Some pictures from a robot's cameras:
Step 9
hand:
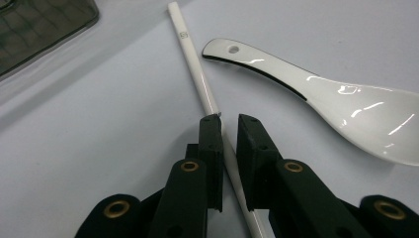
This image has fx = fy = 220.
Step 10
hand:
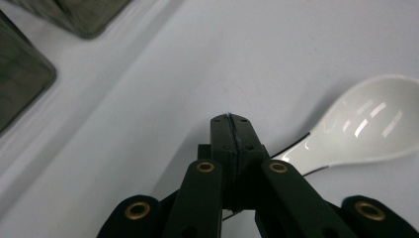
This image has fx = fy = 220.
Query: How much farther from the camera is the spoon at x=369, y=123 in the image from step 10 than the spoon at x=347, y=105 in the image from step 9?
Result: 24 mm
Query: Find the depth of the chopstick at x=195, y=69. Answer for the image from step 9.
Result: 132 mm
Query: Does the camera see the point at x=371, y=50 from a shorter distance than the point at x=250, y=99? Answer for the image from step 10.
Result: nope
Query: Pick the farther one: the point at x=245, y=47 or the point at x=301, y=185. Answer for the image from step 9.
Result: the point at x=245, y=47
